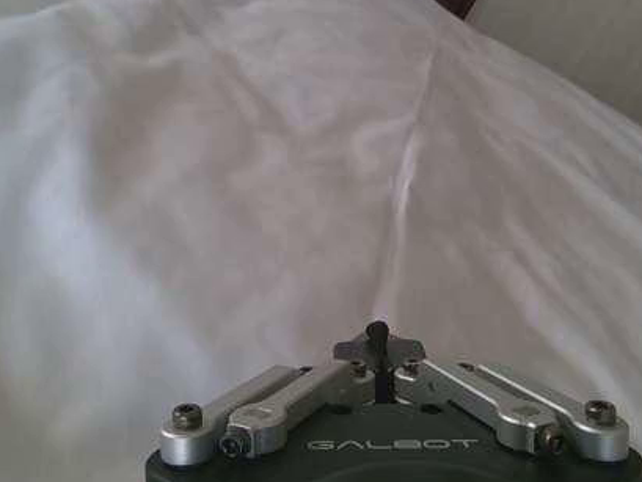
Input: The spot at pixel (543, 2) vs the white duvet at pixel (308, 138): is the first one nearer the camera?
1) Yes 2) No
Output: 2)
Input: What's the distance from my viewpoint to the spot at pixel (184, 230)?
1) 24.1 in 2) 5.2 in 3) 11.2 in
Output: 3)
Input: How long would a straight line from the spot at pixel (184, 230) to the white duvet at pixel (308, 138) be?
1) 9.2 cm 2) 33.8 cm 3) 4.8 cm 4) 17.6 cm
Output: 4)
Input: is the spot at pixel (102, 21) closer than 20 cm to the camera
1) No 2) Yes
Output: 1)
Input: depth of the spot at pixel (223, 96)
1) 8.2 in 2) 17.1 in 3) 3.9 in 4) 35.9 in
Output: 2)
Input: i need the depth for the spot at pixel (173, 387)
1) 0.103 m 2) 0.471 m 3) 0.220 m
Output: 3)
